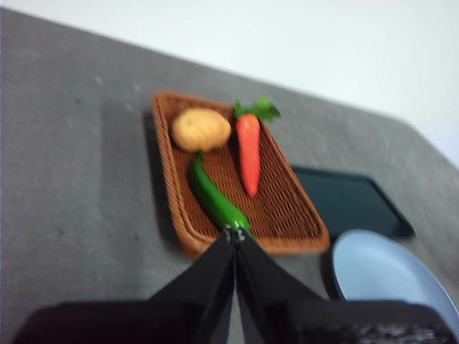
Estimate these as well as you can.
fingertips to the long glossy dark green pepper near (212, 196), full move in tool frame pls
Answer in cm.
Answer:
The gripper should go 3 centimeters to the left, 9 centimeters down and 24 centimeters forward.
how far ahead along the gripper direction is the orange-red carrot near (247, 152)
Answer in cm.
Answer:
Roughly 35 centimeters ahead of the tips.
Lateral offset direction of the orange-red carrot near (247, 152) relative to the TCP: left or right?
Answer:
Right!
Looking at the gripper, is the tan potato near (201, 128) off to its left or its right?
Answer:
It's left for the tan potato near (201, 128).
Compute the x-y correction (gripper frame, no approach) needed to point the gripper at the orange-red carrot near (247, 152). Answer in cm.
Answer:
To line the gripper up with the orange-red carrot near (247, 152) in its own frame, it should move 2 centimeters to the right and 7 centimeters down.
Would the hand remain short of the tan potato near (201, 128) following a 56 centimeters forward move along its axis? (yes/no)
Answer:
No
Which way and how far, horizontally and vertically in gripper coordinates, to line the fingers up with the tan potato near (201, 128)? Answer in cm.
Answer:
The in-plane displacement from the gripper axis to the tan potato near (201, 128) amounts to 5 centimeters to the left and 3 centimeters down.
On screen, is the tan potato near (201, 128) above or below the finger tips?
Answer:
The tan potato near (201, 128) appears above the finger tips in the picture.
